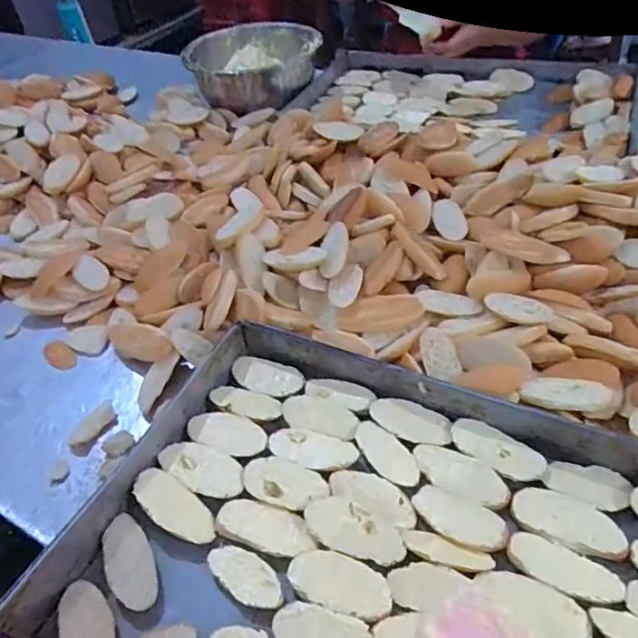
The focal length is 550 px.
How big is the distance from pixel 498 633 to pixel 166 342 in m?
0.490

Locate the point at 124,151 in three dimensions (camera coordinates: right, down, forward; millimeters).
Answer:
(-356, -307, 1001)

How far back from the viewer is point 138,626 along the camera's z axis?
17.71 inches

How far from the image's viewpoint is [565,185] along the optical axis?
0.721 m

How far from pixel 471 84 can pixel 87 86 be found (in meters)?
0.905

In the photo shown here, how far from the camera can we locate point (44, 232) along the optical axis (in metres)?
0.898

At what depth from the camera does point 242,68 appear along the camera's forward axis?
1.158 metres

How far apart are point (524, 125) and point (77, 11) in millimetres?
2066

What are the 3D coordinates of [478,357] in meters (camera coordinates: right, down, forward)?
(0.167, 0.040, 0.569)

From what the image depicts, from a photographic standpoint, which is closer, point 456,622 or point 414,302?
point 456,622

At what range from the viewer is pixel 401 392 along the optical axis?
0.557 meters

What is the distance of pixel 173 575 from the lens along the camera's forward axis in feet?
1.569

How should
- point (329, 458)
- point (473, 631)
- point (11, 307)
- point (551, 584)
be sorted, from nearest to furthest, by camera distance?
point (473, 631) → point (551, 584) → point (329, 458) → point (11, 307)

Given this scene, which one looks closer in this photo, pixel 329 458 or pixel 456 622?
pixel 456 622

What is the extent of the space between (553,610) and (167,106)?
1.138 m

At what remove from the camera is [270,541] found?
1.588ft

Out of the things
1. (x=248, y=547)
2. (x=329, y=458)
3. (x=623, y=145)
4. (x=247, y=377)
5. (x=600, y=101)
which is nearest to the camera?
(x=248, y=547)

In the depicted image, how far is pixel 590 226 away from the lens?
0.670 m

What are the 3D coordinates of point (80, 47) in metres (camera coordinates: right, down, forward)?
(-1.015, -1.154, 2.320)

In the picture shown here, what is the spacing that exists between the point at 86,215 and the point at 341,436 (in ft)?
2.012

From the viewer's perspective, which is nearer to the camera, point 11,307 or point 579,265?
point 579,265

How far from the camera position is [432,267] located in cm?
66.6

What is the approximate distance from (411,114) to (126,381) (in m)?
0.761
